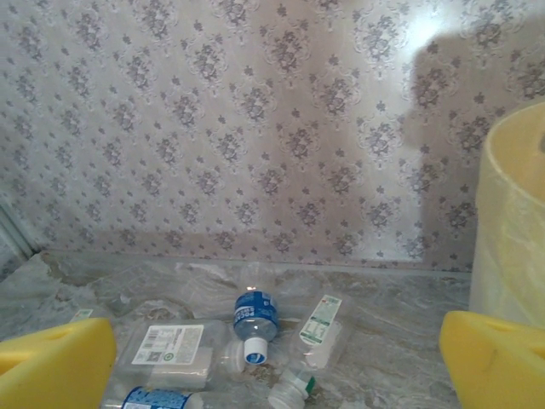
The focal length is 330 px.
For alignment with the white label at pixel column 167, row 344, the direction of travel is left.
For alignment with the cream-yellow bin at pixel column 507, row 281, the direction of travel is right.
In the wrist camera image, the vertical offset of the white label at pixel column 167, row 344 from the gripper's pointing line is 0.29 metres down.
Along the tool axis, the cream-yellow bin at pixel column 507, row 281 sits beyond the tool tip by 0.10 metres.
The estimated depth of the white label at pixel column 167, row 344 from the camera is 0.45 metres.
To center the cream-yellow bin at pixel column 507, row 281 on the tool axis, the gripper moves 0.15 metres right and 0.07 metres down.
